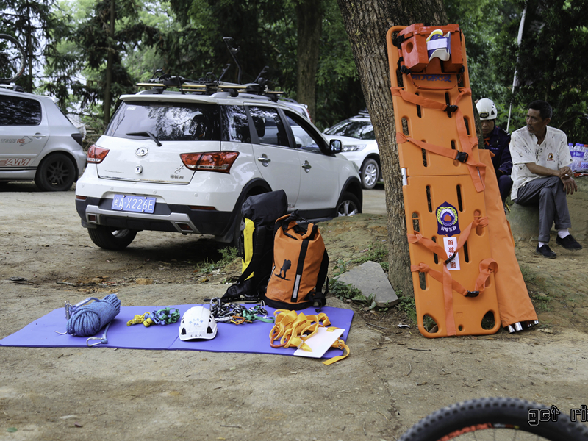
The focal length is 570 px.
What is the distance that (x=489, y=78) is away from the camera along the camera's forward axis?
84.6 feet

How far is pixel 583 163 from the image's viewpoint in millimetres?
7452

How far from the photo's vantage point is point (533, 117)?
248 inches

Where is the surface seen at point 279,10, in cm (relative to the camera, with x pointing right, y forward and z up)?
(-48, 1924, 710)

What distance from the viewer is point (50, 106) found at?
1185 centimetres

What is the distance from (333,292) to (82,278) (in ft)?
8.78

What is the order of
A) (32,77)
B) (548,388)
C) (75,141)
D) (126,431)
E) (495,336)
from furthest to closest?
(32,77) > (75,141) > (495,336) > (548,388) > (126,431)

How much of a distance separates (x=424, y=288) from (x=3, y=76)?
15611 millimetres

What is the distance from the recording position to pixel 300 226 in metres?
4.91

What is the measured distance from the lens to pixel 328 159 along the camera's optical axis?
24.9ft

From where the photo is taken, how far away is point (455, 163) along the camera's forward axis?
4.35 m

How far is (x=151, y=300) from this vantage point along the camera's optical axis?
16.4 ft

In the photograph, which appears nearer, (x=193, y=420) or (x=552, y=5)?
(x=193, y=420)

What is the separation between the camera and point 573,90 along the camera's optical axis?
914cm

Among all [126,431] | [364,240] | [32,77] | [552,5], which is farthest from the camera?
[32,77]

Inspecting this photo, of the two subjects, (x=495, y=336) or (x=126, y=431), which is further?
(x=495, y=336)

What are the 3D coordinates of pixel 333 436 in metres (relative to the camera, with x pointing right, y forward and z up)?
(0.19, 2.72, -1.04)

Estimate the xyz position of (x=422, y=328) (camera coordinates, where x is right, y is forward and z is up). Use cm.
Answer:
(95, 417, -80)

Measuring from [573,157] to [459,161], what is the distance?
157 inches

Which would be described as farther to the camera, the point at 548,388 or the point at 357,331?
the point at 357,331

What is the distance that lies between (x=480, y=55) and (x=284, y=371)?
25.4m

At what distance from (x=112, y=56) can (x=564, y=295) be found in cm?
1972

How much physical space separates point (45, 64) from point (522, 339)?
21.9 metres
